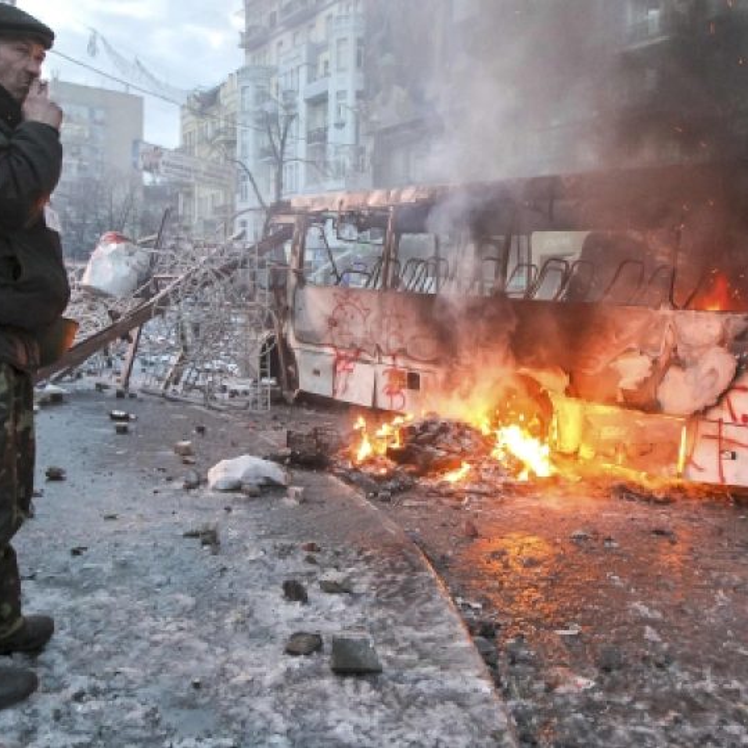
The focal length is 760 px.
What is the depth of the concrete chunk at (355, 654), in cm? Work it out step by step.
Edge pixels: (329, 659), (380, 659)
Actual size ~ 18.0 cm
Size in pixels = 380 - 329 = 51 px
Distance = focal length * actual size / size in pixels = 760 * 18.0 / 51 = 268.2 cm
